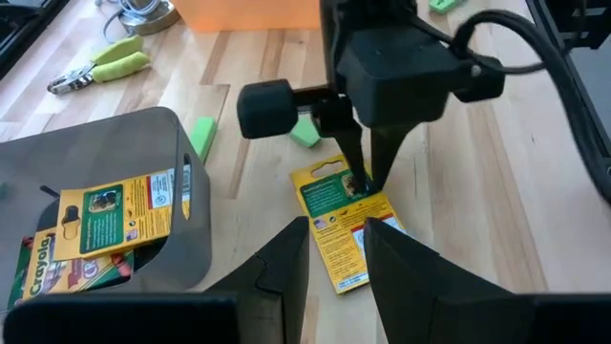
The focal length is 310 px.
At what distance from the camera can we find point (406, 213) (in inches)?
10.56

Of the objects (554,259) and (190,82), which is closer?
(554,259)

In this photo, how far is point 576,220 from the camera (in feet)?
0.813

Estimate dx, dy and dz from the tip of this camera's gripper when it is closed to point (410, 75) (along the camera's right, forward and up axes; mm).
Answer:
(39, 37, 66)

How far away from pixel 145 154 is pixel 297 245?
0.264 meters

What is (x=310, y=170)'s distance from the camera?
0.292 m

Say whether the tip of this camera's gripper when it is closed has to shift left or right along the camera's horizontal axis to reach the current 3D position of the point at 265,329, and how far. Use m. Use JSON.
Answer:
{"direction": "left", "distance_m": 0.017}

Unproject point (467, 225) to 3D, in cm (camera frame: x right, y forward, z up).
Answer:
(13.3, 25.7, -4.2)

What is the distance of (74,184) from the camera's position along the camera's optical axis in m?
0.308

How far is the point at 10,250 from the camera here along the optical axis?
0.907 ft

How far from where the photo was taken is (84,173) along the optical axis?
0.299 meters

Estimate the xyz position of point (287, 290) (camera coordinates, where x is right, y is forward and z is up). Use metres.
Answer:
(-0.004, 0.064, -0.024)

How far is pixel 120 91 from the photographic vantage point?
0.399m

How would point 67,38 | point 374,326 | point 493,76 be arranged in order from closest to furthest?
point 493,76 < point 374,326 < point 67,38

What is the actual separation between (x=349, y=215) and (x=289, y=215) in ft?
0.181

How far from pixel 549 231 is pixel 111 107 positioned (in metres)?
0.482

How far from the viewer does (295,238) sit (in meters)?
0.086

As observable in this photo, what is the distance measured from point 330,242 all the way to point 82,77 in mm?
396

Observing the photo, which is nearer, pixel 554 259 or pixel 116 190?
pixel 554 259

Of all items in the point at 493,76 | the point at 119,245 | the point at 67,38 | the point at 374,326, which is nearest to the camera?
the point at 493,76

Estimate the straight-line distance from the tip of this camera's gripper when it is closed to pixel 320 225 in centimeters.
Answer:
15.4

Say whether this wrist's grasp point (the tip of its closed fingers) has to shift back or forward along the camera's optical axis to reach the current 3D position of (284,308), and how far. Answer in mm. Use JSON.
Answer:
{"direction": "back", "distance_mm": 48}

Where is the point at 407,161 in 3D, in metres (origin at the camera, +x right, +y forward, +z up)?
(0.094, 0.294, 0.012)

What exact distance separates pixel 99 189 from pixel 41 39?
1.250 ft

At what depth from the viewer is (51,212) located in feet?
1.011

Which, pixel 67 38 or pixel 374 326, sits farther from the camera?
pixel 67 38
